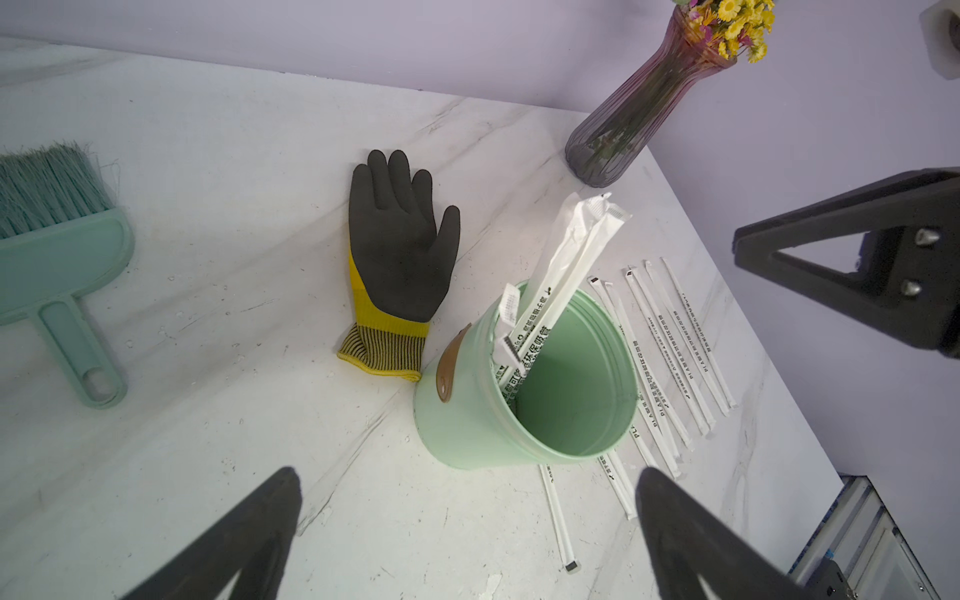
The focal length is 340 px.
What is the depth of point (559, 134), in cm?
58.5
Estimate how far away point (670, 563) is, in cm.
8.3
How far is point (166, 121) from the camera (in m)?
0.314
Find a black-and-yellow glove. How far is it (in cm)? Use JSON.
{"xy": [401, 255], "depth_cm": 34.3}
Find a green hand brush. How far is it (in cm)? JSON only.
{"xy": [78, 238], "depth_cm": 24.8}
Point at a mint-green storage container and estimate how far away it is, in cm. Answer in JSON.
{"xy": [578, 392], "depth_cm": 25.3}
